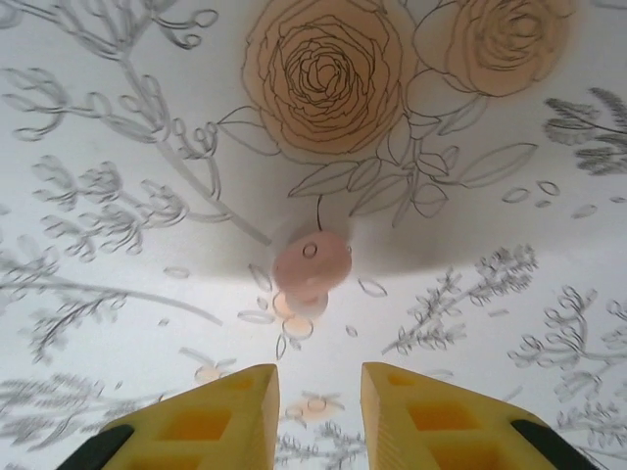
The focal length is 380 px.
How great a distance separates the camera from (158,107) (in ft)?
0.30

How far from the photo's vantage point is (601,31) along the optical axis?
8.5 centimetres

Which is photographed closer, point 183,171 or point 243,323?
point 183,171

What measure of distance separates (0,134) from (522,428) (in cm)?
12.7

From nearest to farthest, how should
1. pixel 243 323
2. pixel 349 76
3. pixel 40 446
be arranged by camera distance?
pixel 349 76 < pixel 243 323 < pixel 40 446

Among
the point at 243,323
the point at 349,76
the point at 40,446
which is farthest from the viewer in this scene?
the point at 40,446

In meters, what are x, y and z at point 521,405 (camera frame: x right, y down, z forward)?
(0.077, 0.064, 0.142)

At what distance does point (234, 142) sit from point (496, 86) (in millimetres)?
64

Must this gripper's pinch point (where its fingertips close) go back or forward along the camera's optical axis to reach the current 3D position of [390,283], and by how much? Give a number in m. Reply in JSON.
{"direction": "forward", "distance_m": 0.022}

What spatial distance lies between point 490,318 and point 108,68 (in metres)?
0.13

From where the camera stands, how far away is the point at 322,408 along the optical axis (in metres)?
0.14

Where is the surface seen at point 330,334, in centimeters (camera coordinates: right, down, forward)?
(0.5, 3.2, 12.3)

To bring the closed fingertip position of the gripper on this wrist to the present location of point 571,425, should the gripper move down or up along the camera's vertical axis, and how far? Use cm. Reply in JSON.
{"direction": "down", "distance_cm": 3.9}

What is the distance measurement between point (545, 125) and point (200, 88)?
0.09 m

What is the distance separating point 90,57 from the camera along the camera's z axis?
0.278 ft

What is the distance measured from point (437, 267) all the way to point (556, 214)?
36 mm

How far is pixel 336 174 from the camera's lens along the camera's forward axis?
0.10m

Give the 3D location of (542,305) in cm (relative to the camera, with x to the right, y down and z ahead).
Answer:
(7.2, 2.2, 12.1)

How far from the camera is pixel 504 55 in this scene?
87mm

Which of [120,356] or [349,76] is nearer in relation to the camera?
[349,76]

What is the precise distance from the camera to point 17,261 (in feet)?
0.35

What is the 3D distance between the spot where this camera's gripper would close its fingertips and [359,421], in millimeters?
63

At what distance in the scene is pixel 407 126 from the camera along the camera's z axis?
0.308 ft

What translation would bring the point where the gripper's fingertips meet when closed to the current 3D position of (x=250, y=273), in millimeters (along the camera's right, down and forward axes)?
(-21, -24, 19)

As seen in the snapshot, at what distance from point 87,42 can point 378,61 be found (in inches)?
2.56

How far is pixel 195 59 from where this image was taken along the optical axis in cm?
8.6
